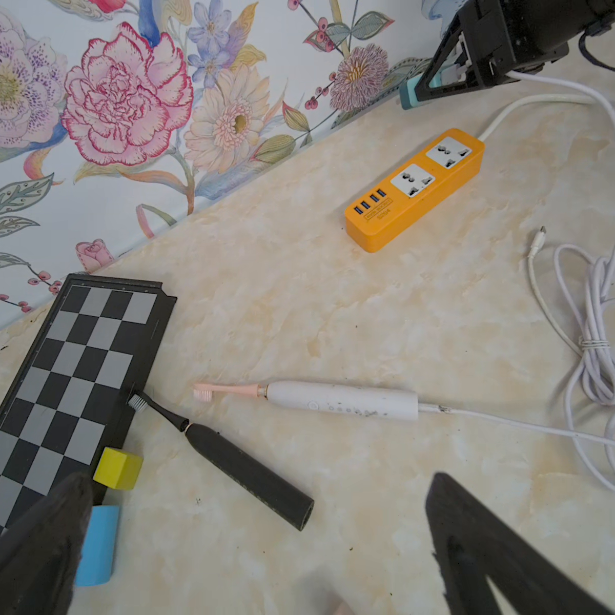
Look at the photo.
To center the orange strip on the gripper's axis, what sideways and vertical motion is required?
(1) left: 6.4 inches; up: 0.7 inches
(2) right: 6.4 inches; up: 0.7 inches
=> 2
Compute the depth of the black brush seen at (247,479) in camera coordinates.
(1) 40.2 inches
(2) 11.8 inches
(3) 21.8 inches
=> 2
Forward distance along the approach axis, fingertips to the white toothbrush?
(1) 6.9 inches
(2) 3.7 inches
(3) 12.7 inches
=> 1
State whether the black brush appears left or right of the gripper.
(1) left
(2) right
=> 1
How far ahead, along the approach direction, is the orange strip from the gripper fingers?
(1) 8.6 inches
(2) 18.2 inches
(3) 12.5 inches
(4) 26.4 inches
=> 3
How far laterally do the gripper fingers have to travel to be aligned with the white toothbrush?
(1) right: 2.9 inches
(2) left: 2.9 inches
=> 1
